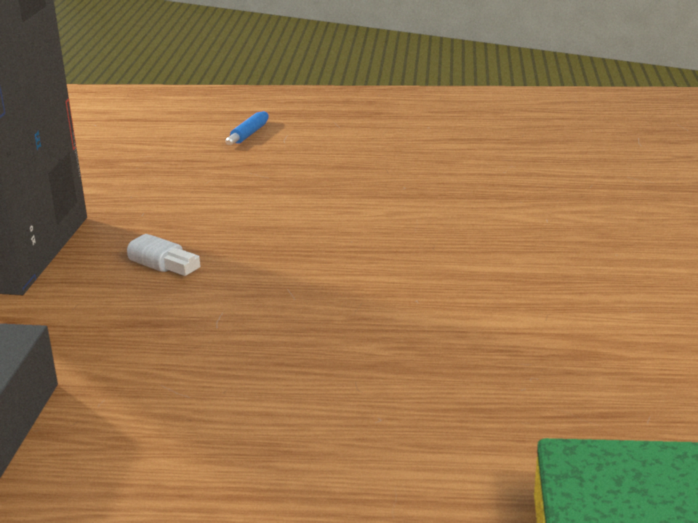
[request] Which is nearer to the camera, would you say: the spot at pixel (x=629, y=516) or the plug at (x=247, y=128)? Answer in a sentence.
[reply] The spot at pixel (x=629, y=516) sits closer.
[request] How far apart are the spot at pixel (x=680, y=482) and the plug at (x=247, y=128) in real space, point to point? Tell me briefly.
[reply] Straight line: 0.437m.
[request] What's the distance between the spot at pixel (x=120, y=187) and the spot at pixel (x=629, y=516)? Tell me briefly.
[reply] Just about 0.415m.
